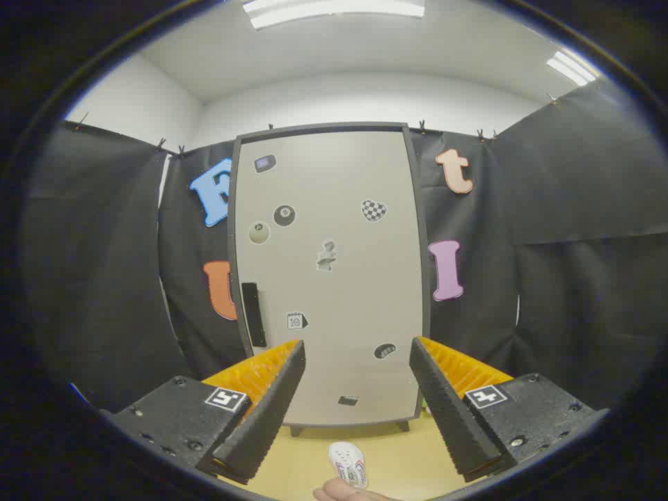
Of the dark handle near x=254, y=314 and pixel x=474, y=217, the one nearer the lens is the dark handle near x=254, y=314.
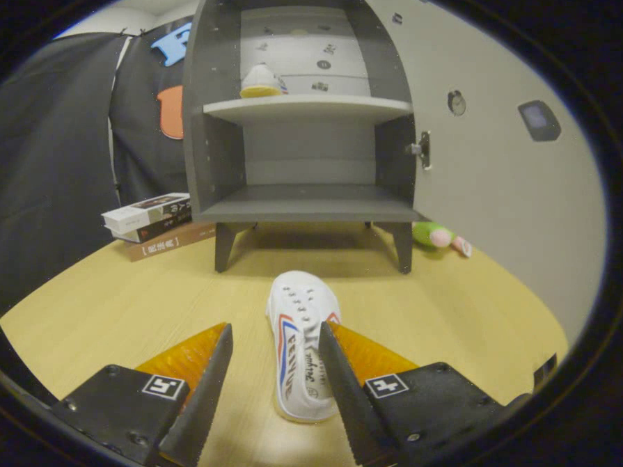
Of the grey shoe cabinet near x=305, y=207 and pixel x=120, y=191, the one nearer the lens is the grey shoe cabinet near x=305, y=207.
